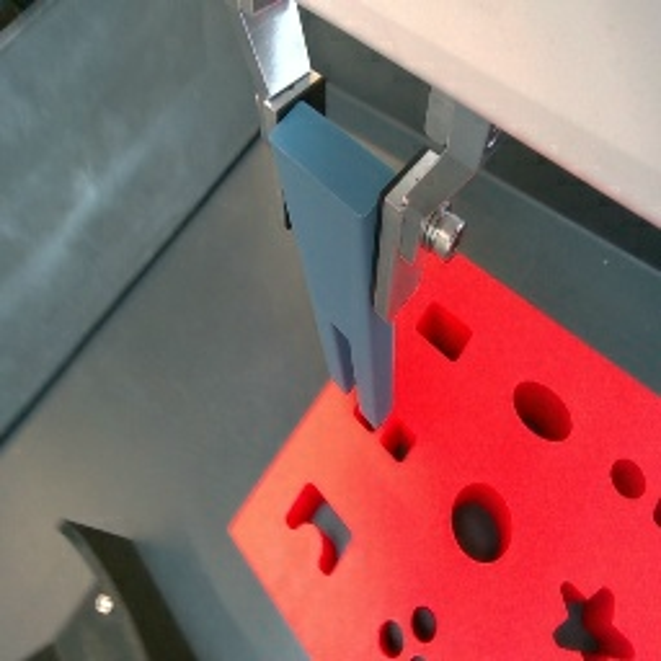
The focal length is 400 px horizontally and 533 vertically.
**How far is point [205, 303] from point [455, 207] (centimeters)?**
~26.0cm

**Need to know the nearer one: point [182, 564] or point [455, 577].**
Point [455, 577]

**Work out how far point [533, 256] is from the camera's viewpoint. [centimeters]**
~35.6cm

**Give me the direct distance from point [533, 256] to point [182, 564]. [centimeters]**
~35.8cm

**Estimate the camera's range to point [16, 538]. [centimeters]**
~36.0cm

**What's the 3D distance point [125, 238] to point [455, 577] (centimeters)?**
~40.2cm

